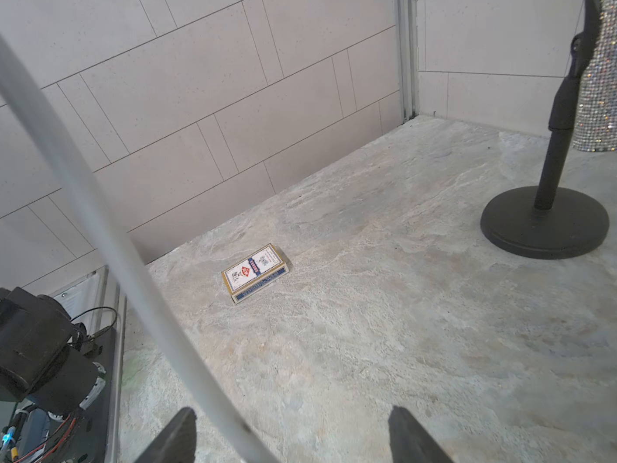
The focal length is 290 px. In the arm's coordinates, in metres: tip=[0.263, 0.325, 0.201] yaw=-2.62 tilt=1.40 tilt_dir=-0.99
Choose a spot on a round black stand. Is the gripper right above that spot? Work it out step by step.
Round black stand: at (544, 224)
Going straight down, the gripper lands: below the image
Gap right in the image ≈ 0.244 m
Gap up in the image ≈ 0.238 m
Image right, in the arm's axes = (cos(yaw), sin(yaw)) = (cos(-2.62), sin(-2.62)) = (-0.867, -0.498)
Image up, in the arm's axes = (-sin(yaw), cos(yaw)) = (0.498, -0.867)
Move = gap right × image right + gap up × image up = 0.244 × (-0.867, -0.498) + 0.238 × (0.498, -0.867) = (-0.093, -0.328) m
Goal = tip + move = (0.263, 0.325) + (-0.093, -0.328) = (0.170, -0.003) m
Distance to move = √((-0.093)² + (-0.328)²) = 0.341 m
Lined up (within 0.02 m)? 0.341 ≥ 0.02, so no
